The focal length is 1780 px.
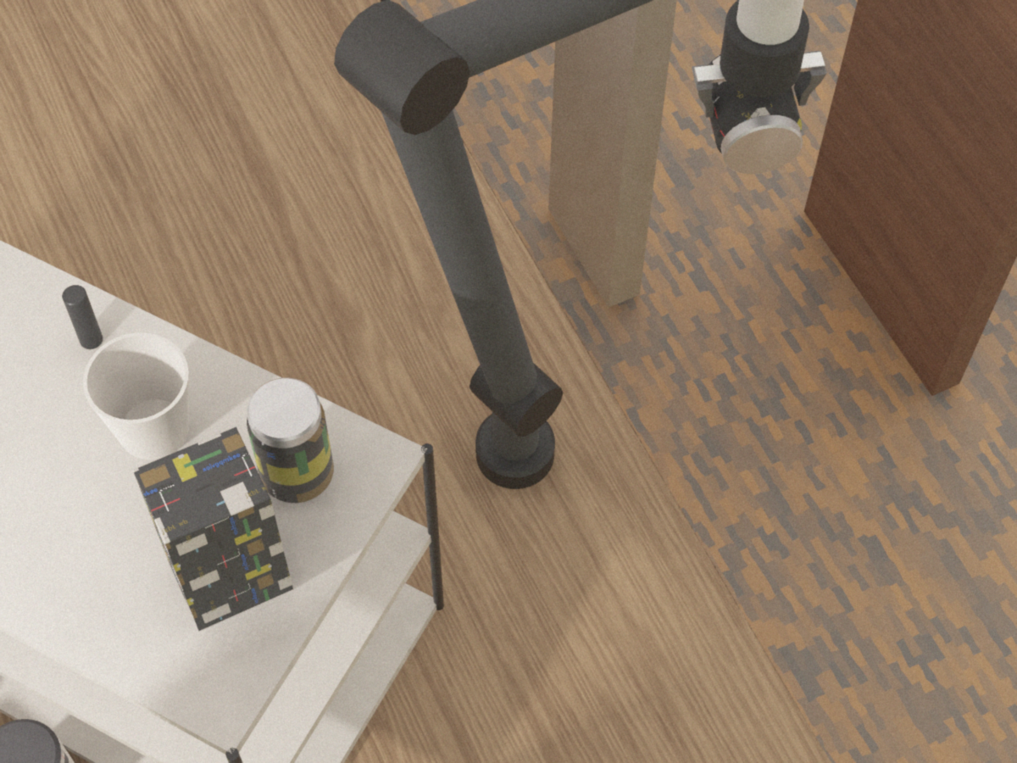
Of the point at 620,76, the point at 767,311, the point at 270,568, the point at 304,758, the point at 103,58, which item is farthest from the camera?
the point at 767,311

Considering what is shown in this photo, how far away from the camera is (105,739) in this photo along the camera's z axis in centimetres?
170.0

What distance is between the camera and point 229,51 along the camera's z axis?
2.141 m

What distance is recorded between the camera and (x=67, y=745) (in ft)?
5.567

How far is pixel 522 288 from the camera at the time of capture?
1974 millimetres

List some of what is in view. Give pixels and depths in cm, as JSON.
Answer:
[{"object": "box", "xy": [216, 527], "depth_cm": 128.3}, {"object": "jar", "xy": [290, 440], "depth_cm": 137.3}]

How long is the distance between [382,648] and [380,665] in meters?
0.018

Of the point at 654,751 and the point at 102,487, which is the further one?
the point at 654,751

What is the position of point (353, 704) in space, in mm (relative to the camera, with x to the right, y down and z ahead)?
(-149, 312, 1718)

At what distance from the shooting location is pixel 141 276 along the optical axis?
1979 mm

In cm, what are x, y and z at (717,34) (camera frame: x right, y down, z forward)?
(38.5, -64.0, 328.4)

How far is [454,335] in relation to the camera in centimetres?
194.3

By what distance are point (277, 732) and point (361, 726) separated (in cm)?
18.3

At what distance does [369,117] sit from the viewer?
2.092m

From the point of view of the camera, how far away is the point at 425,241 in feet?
6.577

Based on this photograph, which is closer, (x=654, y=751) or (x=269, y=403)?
(x=269, y=403)

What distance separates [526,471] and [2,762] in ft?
1.904

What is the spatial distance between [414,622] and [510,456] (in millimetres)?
197
